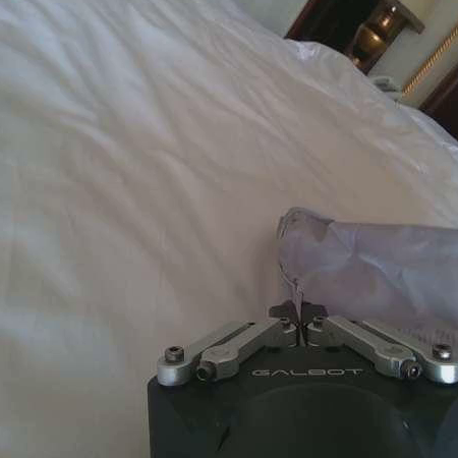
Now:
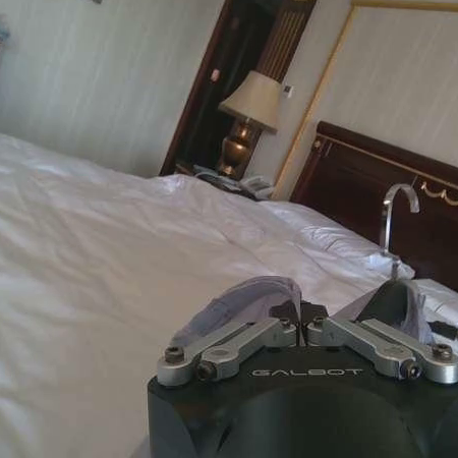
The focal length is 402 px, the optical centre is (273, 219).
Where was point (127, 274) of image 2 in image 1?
[284, 100]
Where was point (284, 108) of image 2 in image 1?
[441, 3]
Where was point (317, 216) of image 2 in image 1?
[447, 135]
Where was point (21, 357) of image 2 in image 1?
[186, 125]
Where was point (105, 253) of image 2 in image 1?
[258, 72]
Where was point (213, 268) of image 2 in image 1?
[363, 136]
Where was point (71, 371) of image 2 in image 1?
[243, 166]
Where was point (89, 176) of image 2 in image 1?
[229, 6]
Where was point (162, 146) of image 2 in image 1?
[283, 24]
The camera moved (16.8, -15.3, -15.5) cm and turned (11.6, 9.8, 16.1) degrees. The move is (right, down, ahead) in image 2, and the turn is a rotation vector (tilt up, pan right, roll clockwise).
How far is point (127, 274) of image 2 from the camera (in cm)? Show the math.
In image 1: (284, 100)
Lens distortion: small
Corrected for the turn = (284, 100) rotated by (-11.6, -9.8, -16.1) degrees = (195, 194)
Disparity in y = 194 - 274 = -80 px
Pixels from centre = 194 - 219 = -25 px
Depth = (focal length * move down - pixels from centre * move ahead) / disparity = (402 * (-15.3) - (-25) * (-15.5)) / (-80) = (-6150.6 - 387.5) / (-80) = -6538.1 / (-80) = 81.7 cm
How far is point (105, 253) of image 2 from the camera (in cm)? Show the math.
In image 1: (258, 72)
Lens distortion: small
Corrected for the turn = (258, 72) rotated by (-11.6, -9.8, -16.1) degrees = (163, 174)
Disparity in y = 174 - 253 = -79 px
Pixels from centre = 174 - 219 = -45 px
Depth = (focal length * move down - pixels from centre * move ahead) / disparity = (402 * (-15.3) - (-45) * (-15.5)) / (-79) = (-6150.6 - 697.5) / (-79) = -6848.1 / (-79) = 86.7 cm
